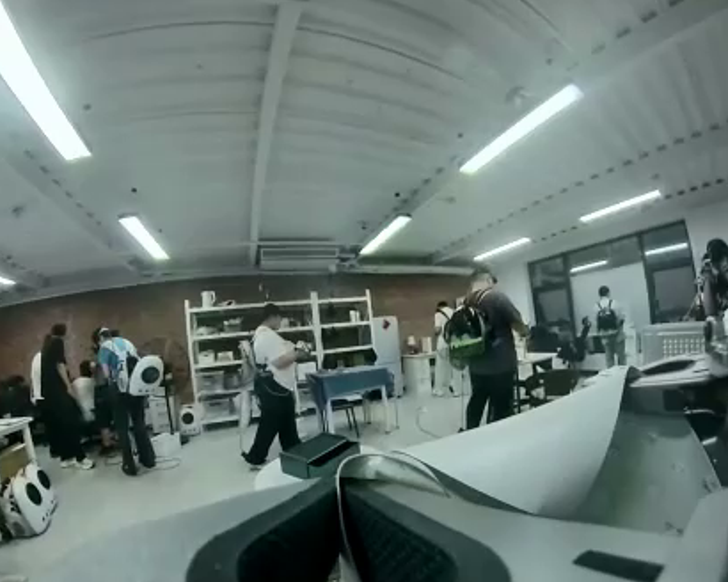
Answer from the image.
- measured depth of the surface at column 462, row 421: 3013 mm
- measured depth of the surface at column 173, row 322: 3832 mm
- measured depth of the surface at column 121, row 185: 2032 mm
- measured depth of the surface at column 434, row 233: 4849 mm
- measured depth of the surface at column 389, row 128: 2277 mm
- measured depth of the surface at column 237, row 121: 1858 mm
